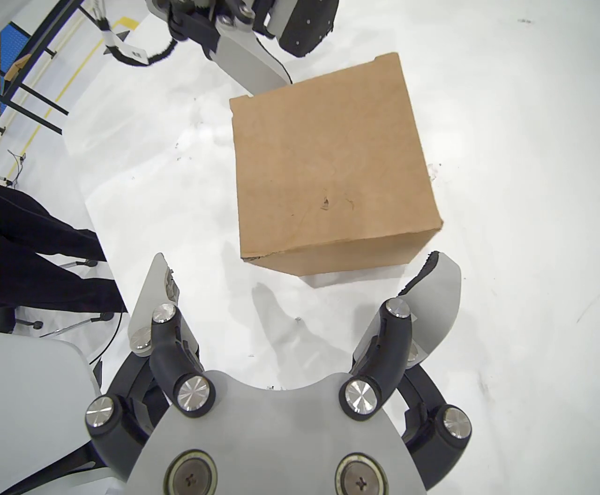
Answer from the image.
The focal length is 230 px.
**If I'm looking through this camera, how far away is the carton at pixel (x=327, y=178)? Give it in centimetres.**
Relative to the camera, the carton at pixel (x=327, y=178) sits at a depth of 9.1cm.

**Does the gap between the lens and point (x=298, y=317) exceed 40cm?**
no

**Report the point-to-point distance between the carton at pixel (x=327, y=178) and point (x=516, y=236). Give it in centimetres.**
The distance of the carton at pixel (x=327, y=178) from point (x=516, y=236) is about 13.9cm.

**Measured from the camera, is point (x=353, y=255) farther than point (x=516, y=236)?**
no

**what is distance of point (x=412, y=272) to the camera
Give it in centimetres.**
From the lens, point (x=412, y=272) is about 15.0cm away.

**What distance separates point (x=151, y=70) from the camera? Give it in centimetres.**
Looking through the camera, point (x=151, y=70) is about 34.6cm away.

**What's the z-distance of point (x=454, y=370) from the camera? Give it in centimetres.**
Along the camera's viewing axis, point (x=454, y=370) is 12.8cm out.

